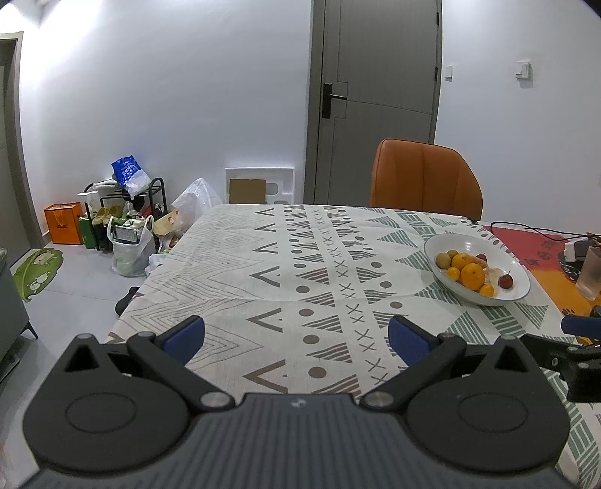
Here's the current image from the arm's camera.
- Depth comparison between the spot at <488, 141> and the spot at <375, 376>: which is farther?
- The spot at <488, 141>.
- What distance is the spot at <218, 135> from the camera at? A rough figure will do.
- Approximately 1.7 m.
- How far into the scene is the spot at <114, 99>, counting from the camera? A rough figure will do.
- Approximately 1.5 m.
- Work out how far the spot at <123, 224> is from the spot at <414, 255>. A rough figure will do.
- Approximately 1.7 m.
- Report the depth value at the spot at <414, 255>. A rough figure will do.
- Approximately 0.5 m.
- Let me know whether the spot at <376, 38> is farther from the camera than 0.6 m.
- Yep.
- distance from camera to the spot at <123, 224>? A rough figure will do.
- Approximately 1.5 m.
